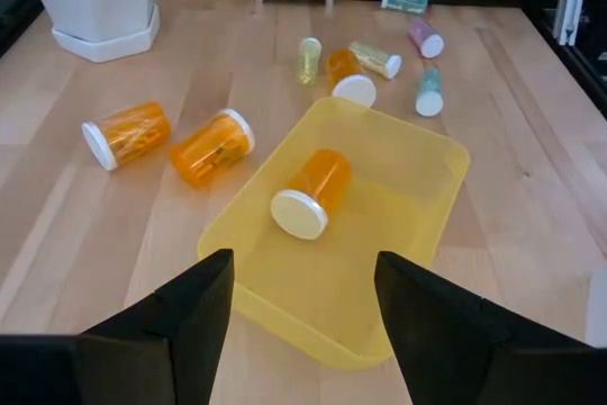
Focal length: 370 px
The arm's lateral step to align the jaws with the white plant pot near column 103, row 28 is 20.8 cm left.
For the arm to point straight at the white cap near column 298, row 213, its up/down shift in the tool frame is 4.4 cm down.
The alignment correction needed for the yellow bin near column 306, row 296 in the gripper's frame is 1.4 cm right and 9.9 cm down.
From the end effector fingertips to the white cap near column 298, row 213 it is 16.9 cm.
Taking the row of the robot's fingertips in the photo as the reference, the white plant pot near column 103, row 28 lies above it.
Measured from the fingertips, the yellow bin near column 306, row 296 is 16.8 cm away.
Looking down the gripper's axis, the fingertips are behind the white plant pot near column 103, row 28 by 36.8 cm.
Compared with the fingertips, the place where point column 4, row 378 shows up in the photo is lower.
